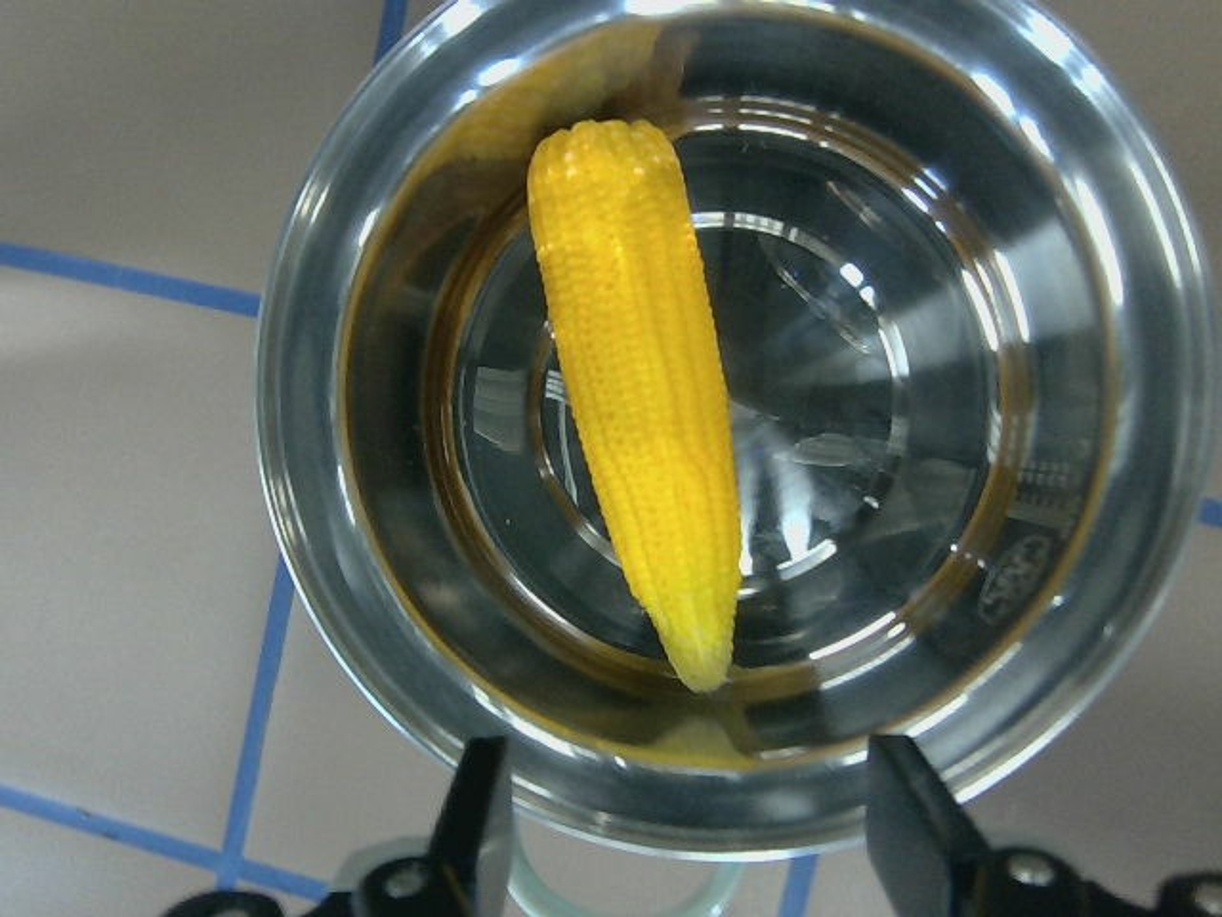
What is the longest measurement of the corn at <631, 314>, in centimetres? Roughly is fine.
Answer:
~17 cm
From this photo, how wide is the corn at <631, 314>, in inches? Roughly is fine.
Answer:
~2 in
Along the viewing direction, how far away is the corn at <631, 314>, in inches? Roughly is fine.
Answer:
~10 in
